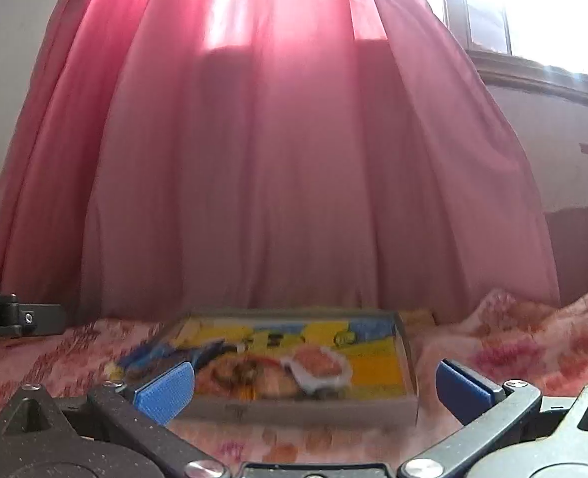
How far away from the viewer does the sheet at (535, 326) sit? 0.420 meters
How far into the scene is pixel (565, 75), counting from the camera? 0.581 meters
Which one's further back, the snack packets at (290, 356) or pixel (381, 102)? Pixel (381, 102)
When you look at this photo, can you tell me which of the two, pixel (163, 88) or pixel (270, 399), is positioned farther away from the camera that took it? Pixel (163, 88)
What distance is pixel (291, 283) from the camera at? 0.696 meters
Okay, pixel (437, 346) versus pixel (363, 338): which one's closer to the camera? Pixel (437, 346)
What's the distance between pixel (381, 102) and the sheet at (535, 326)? 0.449 meters
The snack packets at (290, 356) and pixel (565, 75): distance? 0.770 meters
